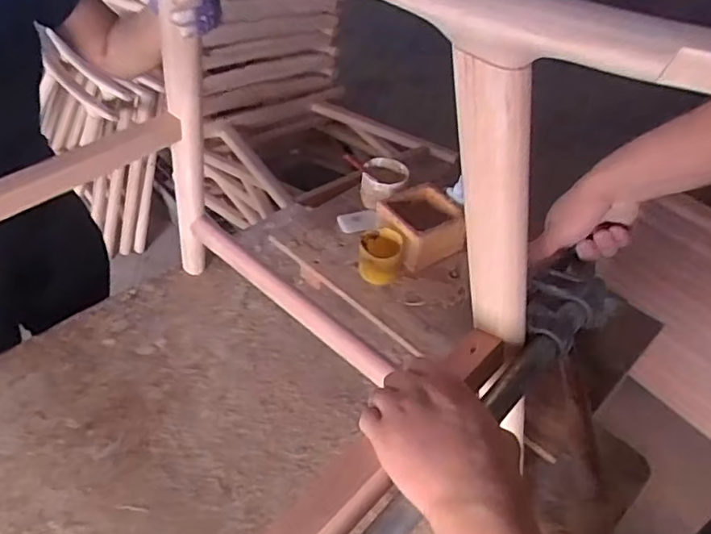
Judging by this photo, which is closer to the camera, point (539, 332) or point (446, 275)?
point (539, 332)

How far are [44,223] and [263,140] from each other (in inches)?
47.81

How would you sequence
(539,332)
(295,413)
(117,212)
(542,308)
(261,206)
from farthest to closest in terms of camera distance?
(117,212), (261,206), (295,413), (542,308), (539,332)

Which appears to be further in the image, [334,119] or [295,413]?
[334,119]

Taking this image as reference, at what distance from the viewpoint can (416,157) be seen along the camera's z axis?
1921 millimetres

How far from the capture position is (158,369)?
864 mm

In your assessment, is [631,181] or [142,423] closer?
[631,181]

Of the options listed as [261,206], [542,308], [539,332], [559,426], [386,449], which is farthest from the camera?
[261,206]

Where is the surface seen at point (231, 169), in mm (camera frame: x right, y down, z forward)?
(-421, -331, 1889)

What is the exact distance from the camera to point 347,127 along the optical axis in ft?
7.241

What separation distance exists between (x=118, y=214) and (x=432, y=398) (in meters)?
1.932

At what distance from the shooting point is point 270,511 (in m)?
0.718

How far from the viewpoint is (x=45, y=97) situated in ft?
6.307

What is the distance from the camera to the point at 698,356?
1307 mm

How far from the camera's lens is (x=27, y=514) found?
0.698 metres

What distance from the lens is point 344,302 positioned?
3.169ft

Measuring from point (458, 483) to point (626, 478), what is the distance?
0.485 m

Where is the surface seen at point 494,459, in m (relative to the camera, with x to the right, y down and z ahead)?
(0.100, 0.138, 0.398)

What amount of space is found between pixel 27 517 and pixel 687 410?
1383mm

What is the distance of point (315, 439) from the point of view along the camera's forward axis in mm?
792

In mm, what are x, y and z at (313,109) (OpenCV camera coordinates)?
(-158, -598, 2107)

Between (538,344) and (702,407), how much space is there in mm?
1088

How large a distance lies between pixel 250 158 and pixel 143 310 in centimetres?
101.2
